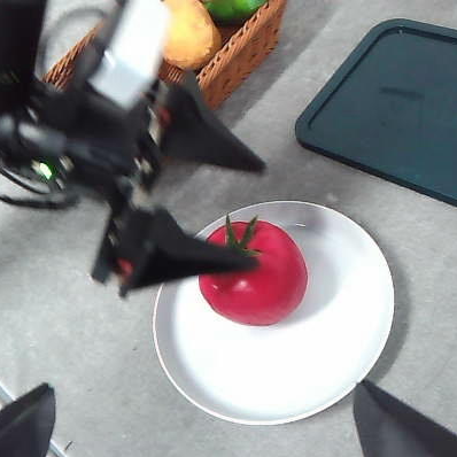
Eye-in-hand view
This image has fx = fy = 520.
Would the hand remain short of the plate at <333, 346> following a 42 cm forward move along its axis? No.
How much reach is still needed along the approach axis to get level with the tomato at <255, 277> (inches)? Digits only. 8.7
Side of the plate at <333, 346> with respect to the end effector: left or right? right
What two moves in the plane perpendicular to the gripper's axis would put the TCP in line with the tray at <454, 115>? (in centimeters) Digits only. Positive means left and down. -20.5, -3.9
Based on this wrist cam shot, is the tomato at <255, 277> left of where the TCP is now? No.
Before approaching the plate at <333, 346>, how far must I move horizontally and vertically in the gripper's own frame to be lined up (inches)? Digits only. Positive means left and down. -3.6, 4.4
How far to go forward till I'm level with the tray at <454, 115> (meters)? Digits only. 0.342
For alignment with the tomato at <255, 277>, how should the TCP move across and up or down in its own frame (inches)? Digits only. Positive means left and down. -1.3, 2.2
